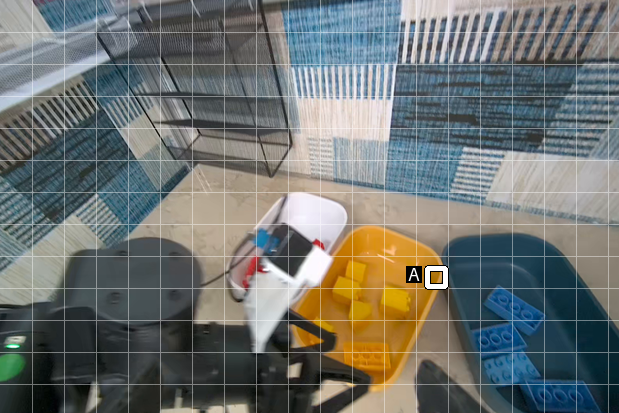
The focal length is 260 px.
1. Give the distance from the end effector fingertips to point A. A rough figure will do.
About 15 inches straight-line.
